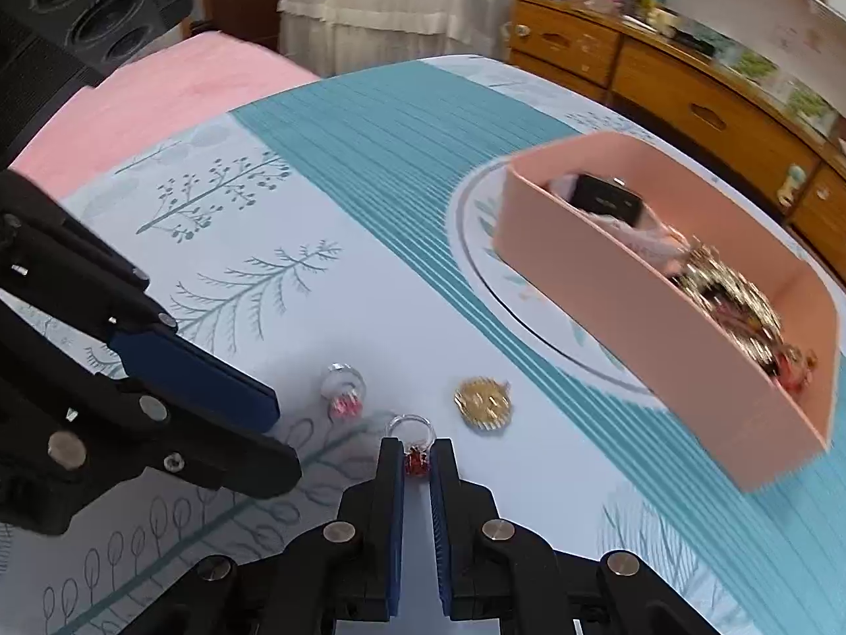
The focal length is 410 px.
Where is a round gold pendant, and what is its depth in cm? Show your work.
Position in the image: (483, 403)
Edge pixels: (479, 376), (487, 433)
Size in pixels = √((487 − 479)² + (433 − 376)²) = 58 px
Real size ≈ 2.1 cm
Depth = focal length × real size / size in pixels = 410 × 2.1 / 58 = 14.8 cm
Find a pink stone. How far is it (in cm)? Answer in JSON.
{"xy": [342, 392], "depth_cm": 14.5}
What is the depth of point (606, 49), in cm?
64.8
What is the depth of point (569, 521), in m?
0.120
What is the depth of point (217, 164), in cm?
23.9
